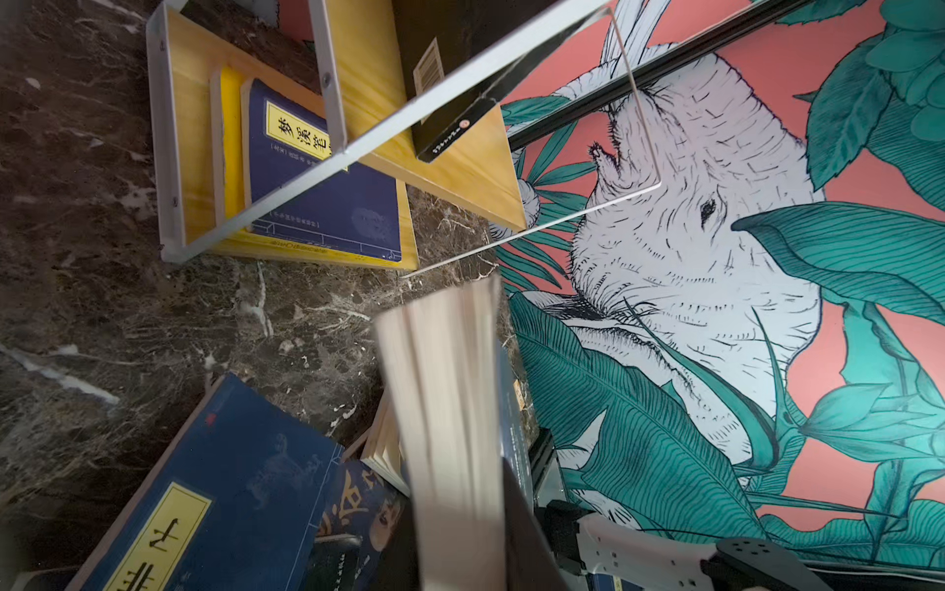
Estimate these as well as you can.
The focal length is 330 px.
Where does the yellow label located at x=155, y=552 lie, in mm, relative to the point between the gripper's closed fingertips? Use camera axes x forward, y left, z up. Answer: (104, 183, -99)
